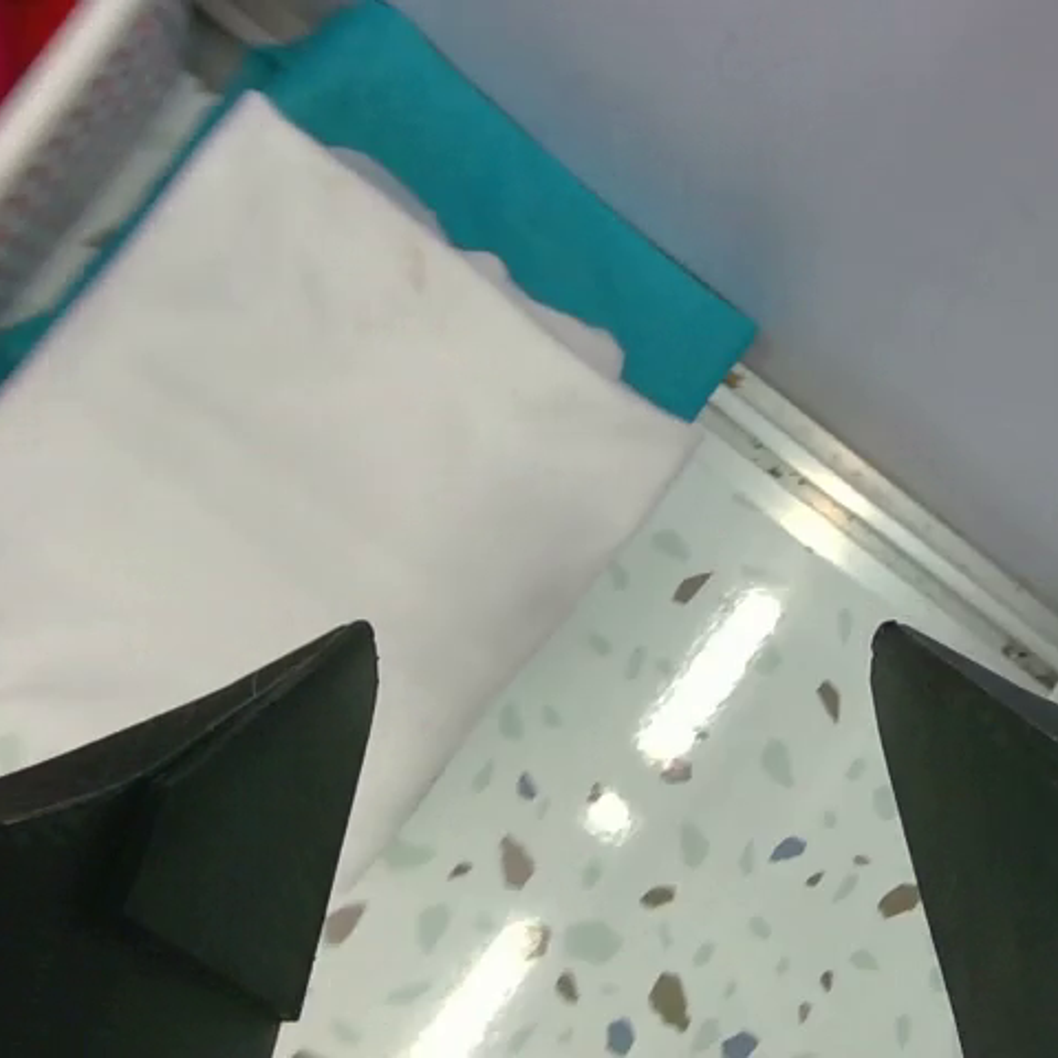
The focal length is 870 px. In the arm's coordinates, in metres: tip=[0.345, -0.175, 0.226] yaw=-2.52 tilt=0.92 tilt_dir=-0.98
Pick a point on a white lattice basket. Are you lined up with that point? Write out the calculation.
White lattice basket: pixel (76, 111)
Going straight down, the gripper lands at: (602, 605)
Offset right in the picture ~ -0.160 m
Offset up in the picture ~ 0.151 m
Picture right, in the arm's axes = (cos(yaw), sin(yaw)) = (cos(-2.52), sin(-2.52)) = (-0.813, -0.582)
Picture up, in the arm's axes = (-sin(yaw), cos(yaw)) = (0.582, -0.813)
Move = offset right * picture right + offset up * picture up = -0.160 * (-0.813, -0.582) + 0.151 * (0.582, -0.813) = (0.218, -0.030) m
Target = tip + move = (0.345, -0.175) + (0.218, -0.030) = (0.563, -0.205) m
Distance to move = sqrt(0.218**2 + (-0.030)**2) = 0.220 m
Lined up (within 0.02 m)? 0.220 >= 0.02, so no
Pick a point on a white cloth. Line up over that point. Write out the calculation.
White cloth: pixel (292, 428)
Going straight down, the gripper lands at: (602, 605)
Offset right in the picture ~ -0.112 m
Offset up in the picture ~ 0.064 m
Picture right, in the arm's axes = (cos(yaw), sin(yaw)) = (cos(-2.52), sin(-2.52)) = (-0.813, -0.582)
Picture up, in the arm's axes = (-sin(yaw), cos(yaw)) = (0.582, -0.813)
Move = offset right * picture right + offset up * picture up = -0.112 * (-0.813, -0.582) + 0.064 * (0.582, -0.813) = (0.128, 0.013) m
Target = tip + move = (0.345, -0.175) + (0.128, 0.013) = (0.473, -0.162) m
Distance to move = sqrt(0.128**2 + 0.013**2) = 0.129 m
Already lined up (within 0.02 m)? 0.129 >= 0.02, so no
